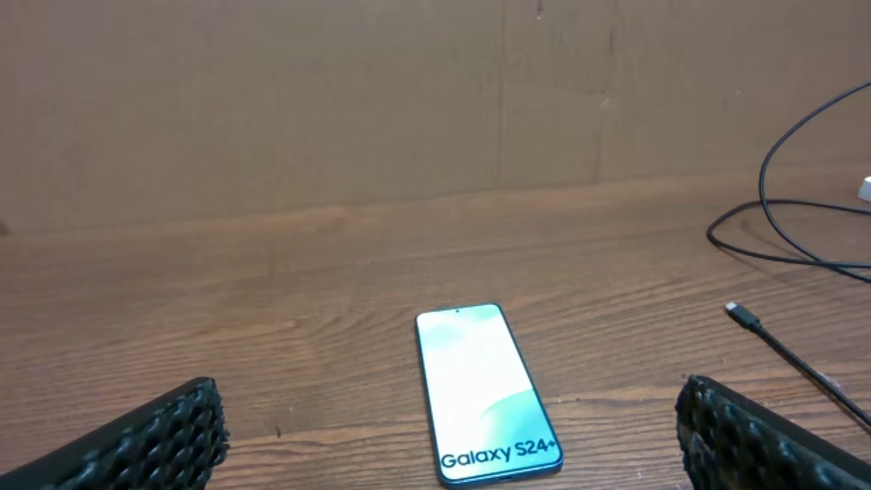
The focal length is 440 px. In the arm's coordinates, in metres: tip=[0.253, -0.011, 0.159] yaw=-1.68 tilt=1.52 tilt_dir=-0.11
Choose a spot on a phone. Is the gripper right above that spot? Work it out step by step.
Phone: pixel (494, 436)
Going straight down, the gripper lands: below the image
Gap right in the image: about 0.033 m
Gap up in the image: about 0.116 m
Image right, in the arm's axes = (cos(yaw), sin(yaw)) = (cos(-1.68), sin(-1.68)) = (-0.109, -0.994)
Image up, in the arm's axes = (-sin(yaw), cos(yaw)) = (0.994, -0.109)
Move = gap right * image right + gap up * image up = 0.033 * (-0.109, -0.994) + 0.116 * (0.994, -0.109) = (0.112, -0.045) m
Goal = tip + move = (0.253, -0.011) + (0.112, -0.045) = (0.365, -0.056) m
Distance to move = sqrt(0.112^2 + (-0.045)^2) = 0.121 m
Lined up (within 0.02 m)? 0.121 >= 0.02, so no
